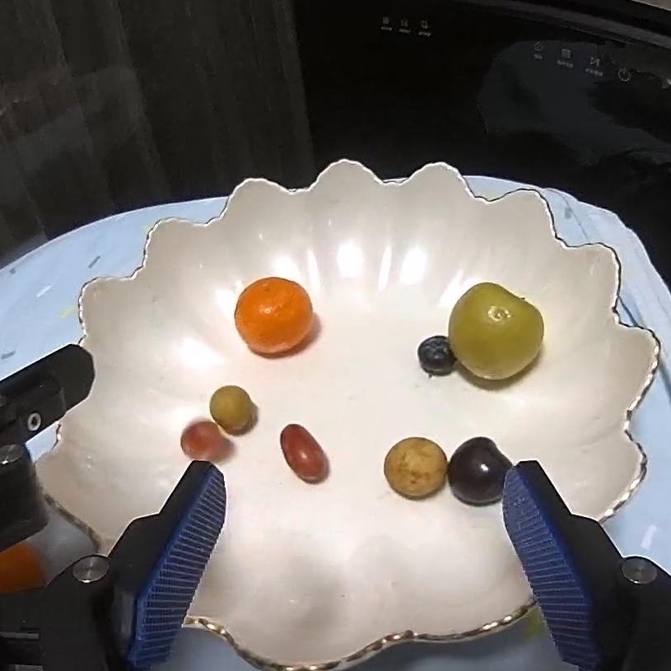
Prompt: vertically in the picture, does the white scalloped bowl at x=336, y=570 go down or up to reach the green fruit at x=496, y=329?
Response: Up.

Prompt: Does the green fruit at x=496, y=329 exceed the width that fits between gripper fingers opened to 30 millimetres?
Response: Yes.

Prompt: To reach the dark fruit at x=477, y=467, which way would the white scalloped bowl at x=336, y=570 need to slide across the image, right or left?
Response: Right.

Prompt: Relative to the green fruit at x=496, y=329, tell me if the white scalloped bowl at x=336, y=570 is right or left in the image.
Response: Left.

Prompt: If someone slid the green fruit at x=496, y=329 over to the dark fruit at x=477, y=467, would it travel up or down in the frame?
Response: Down.

